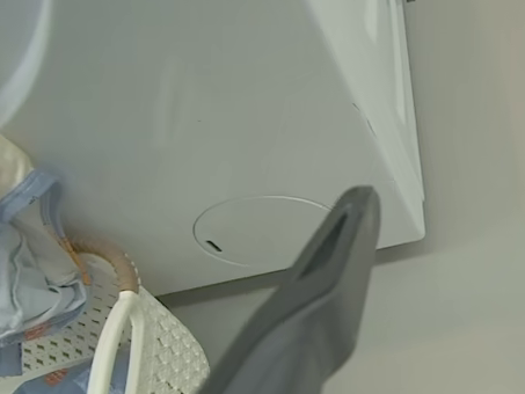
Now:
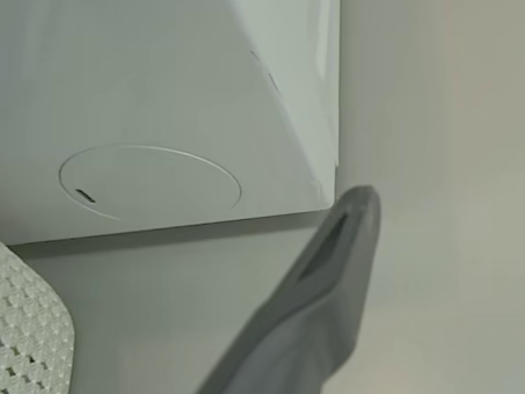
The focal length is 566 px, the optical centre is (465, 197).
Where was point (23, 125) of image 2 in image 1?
[166, 188]
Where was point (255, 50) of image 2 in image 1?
[356, 102]
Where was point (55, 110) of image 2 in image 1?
[192, 172]
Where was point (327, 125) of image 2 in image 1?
[411, 164]
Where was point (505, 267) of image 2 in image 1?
out of view
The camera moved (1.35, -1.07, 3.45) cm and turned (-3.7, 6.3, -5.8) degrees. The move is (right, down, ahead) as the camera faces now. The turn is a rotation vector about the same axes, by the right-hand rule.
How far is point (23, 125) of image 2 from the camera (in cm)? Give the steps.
In image 1: (166, 188)
Lens distortion: too large to triangulate
Depth by eye ≈ 31.3 cm
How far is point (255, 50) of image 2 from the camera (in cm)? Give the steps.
In image 1: (356, 102)
Lens distortion: small
Corrected for the turn = (356, 102) rotated by (3.7, -6.3, 5.8) degrees = (300, 47)
Disparity in x = 300 - 255 = 45 px
Pixels from centre = 300 - 465 = -165 px
Depth = (focal length · move right - pixels from centre · move ahead) / disparity = (566 · 1.35 - (-165) · 3.45) / 45 = (764.1 - (-569.25)) / 45 = 1333.35 / 45 = 29.6 cm
